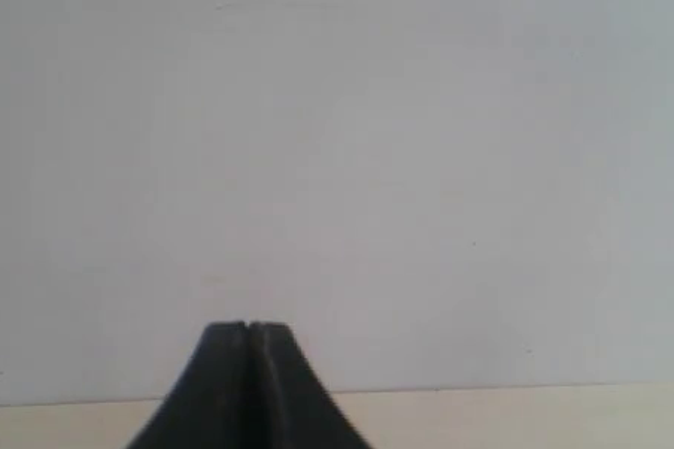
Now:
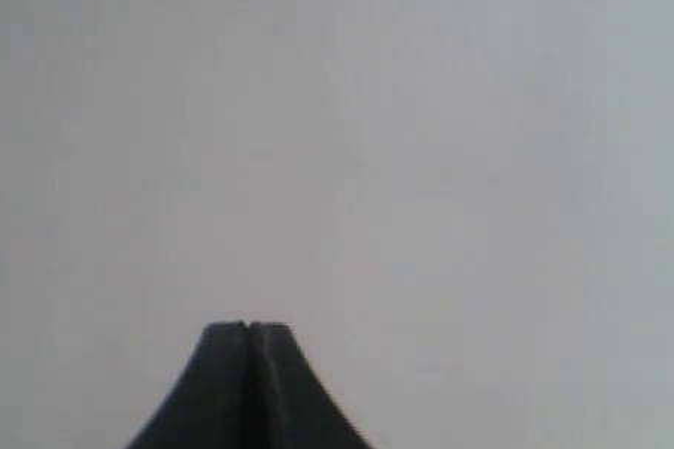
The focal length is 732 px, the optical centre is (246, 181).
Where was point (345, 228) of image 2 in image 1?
[361, 98]
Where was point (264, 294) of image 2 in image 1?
[270, 168]
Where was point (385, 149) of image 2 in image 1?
[411, 7]
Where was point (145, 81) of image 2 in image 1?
out of view
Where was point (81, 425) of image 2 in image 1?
[73, 301]
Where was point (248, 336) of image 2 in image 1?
on the gripper
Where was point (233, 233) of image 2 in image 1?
[237, 100]
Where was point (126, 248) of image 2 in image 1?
[118, 114]
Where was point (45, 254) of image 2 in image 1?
[28, 118]
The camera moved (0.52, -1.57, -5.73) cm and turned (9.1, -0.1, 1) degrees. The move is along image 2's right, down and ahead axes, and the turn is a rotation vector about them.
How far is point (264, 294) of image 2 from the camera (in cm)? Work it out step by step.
Same point in image 1: (270, 168)
Lens distortion: small
Corrected for the turn = (270, 168) rotated by (-9.1, 0.1, -1) degrees = (272, 285)
Shift in y = 285 - 294 = -9 px, too small to triangulate
Estimated depth ~ 62.3 cm
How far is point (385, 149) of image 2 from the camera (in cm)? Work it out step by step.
Same point in image 1: (411, 7)
Lens distortion: small
Corrected for the turn = (411, 7) rotated by (-9.1, 0.1, -1) degrees = (406, 124)
Shift in y = 124 - 149 = -25 px
Pixels from centre = 124 - 181 = -57 px
Depth = (focal length * move down - pixels from centre * move ahead) / shift = (732 * (-1.57) - (-57) * (-5.73)) / (-25) = (-1149.24 - 326.61) / (-25) = -1475.85 / (-25) = 59.0 cm
